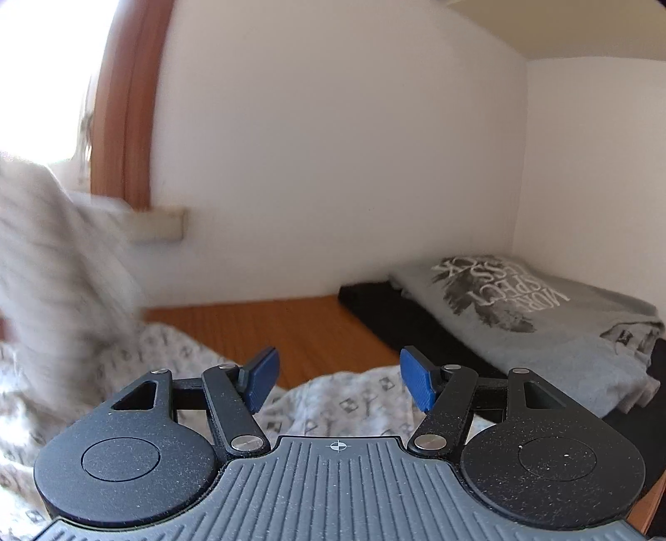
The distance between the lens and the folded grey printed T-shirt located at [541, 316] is 29.7 centimetres.
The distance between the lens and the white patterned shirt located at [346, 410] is 17.9 centimetres.
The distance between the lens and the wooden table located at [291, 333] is 31.0 centimetres.
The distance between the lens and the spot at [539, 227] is 48.6 centimetres.
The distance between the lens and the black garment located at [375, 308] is 35.1 centimetres.
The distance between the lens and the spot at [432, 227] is 44.2 centimetres.
